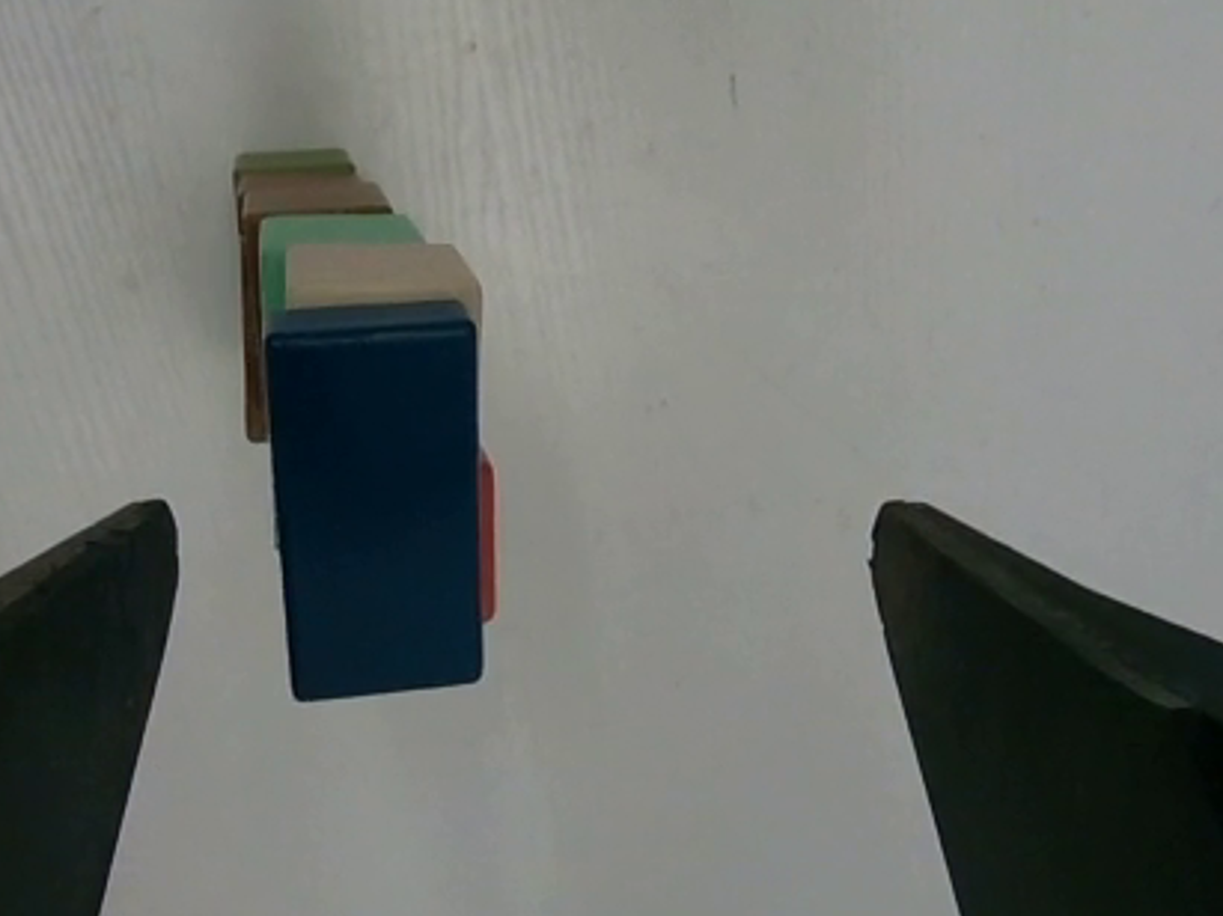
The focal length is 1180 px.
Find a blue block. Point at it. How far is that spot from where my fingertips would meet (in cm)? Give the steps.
Where the fingertips would meet: at (536, 498), depth ~ 14.9 cm
Blue block: at (376, 385), depth ~ 16.4 cm
Forward = object depth - fingertip depth = 16.4 - 14.9 = 1.5 cm
Right of the fingertips ~ -2.3 cm
Down from the fingertips ~ -1.4 cm
Straight-line distance = sqrt(forward**2 + right**2 + down**2) = sqrt(1.5**2 + (-2.3)**2 + (-1.4)**2) = 3.1 cm
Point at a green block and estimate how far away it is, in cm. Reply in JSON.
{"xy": [281, 233], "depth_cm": 21.3}
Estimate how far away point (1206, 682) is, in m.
0.085
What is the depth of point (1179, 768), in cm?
7.9
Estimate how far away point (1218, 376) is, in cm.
40.8
